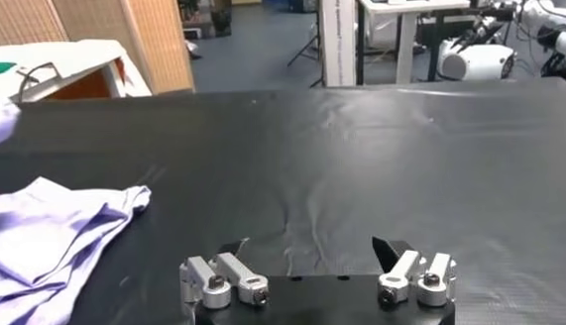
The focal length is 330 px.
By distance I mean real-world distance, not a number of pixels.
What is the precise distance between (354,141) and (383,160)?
0.056 metres

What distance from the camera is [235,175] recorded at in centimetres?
38.9

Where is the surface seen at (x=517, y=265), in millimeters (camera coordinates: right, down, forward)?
(181, 79, 239)

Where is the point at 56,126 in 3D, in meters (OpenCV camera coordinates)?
(-0.390, -0.062, 0.577)

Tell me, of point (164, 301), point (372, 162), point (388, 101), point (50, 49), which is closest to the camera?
point (164, 301)

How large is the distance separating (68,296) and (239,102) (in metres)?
0.381

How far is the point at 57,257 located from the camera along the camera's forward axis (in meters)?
0.273

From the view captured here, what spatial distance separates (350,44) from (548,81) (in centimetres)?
86.4

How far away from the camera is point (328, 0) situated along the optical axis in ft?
3.946

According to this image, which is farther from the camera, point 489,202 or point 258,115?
point 258,115

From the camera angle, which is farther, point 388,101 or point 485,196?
point 388,101

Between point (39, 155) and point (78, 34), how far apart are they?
2180 mm

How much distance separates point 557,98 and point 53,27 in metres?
2.660

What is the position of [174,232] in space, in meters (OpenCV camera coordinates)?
(-0.104, 0.068, 0.320)

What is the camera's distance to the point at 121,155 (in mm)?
466

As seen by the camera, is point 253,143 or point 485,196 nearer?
point 485,196

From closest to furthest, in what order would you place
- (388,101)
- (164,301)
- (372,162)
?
(164,301), (372,162), (388,101)

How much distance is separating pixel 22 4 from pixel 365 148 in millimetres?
2513

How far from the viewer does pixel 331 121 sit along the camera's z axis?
0.473 meters

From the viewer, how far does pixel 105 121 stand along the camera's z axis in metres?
0.569

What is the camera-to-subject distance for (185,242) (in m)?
0.308

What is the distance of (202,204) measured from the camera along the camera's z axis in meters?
0.351

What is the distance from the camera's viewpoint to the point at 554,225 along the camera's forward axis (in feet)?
0.872
